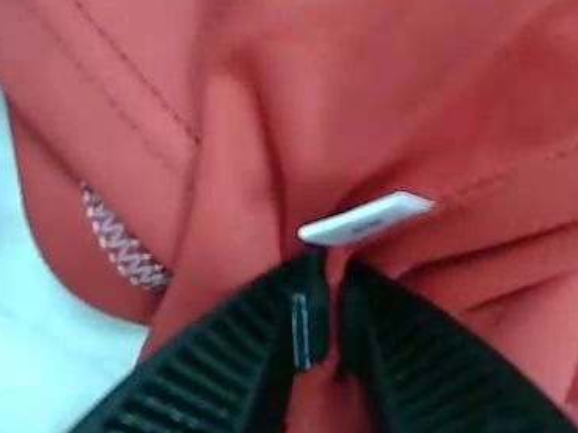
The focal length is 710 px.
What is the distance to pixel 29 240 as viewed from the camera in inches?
5.70

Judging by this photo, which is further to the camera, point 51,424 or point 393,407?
point 51,424

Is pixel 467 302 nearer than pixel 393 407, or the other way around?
pixel 393 407

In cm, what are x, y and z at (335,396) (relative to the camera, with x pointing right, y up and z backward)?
(0.8, -3.2, -13.0)

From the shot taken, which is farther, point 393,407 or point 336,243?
point 336,243

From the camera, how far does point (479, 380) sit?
0.10 meters

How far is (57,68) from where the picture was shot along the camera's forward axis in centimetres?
12.9

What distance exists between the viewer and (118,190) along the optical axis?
0.427ft

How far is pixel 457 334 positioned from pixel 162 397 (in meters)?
0.04

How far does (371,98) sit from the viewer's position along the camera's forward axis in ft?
0.39

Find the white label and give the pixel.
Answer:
(366, 217)

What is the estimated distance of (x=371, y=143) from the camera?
0.12 m

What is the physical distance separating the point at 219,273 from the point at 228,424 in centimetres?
3.9

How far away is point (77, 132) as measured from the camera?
0.13m

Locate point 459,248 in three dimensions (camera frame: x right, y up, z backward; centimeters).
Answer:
(3.0, -0.6, -12.3)

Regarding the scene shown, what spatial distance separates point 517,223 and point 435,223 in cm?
1.4

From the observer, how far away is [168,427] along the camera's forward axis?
0.302 ft

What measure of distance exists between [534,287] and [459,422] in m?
0.04
